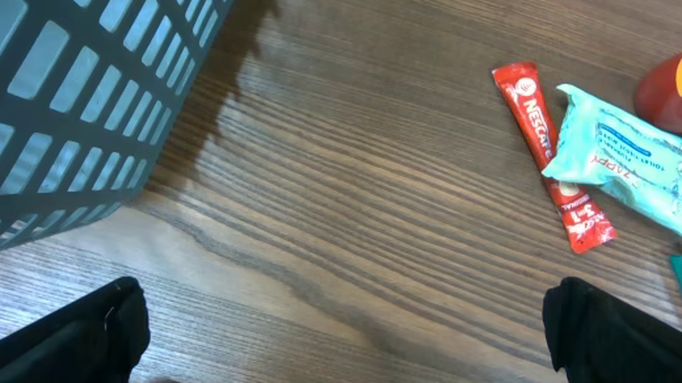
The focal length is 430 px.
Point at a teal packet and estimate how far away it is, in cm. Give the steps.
Location: (621, 155)
Endpoints: (611, 194), (643, 122)
Span in pixels = √((643 - 611)² + (194 - 122)²) = 79 px
Actual span ≈ 6.0 cm
Distance = focal length × actual span / span in pixels = 430 × 6.0 / 79 = 32.7 cm
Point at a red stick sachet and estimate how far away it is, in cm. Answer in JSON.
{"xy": [589, 226], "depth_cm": 31.7}
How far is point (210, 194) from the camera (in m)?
0.316
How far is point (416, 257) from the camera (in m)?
0.318
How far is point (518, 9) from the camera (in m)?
0.353
